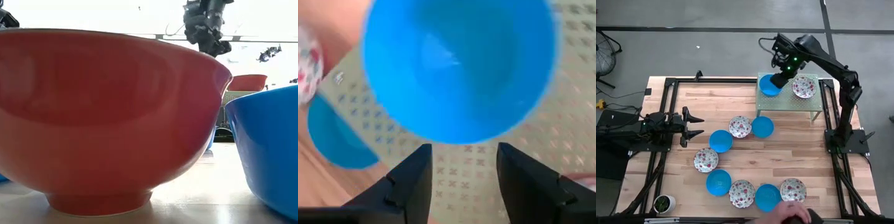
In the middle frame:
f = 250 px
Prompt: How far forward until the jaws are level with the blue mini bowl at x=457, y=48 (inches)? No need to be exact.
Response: approximately 3 inches

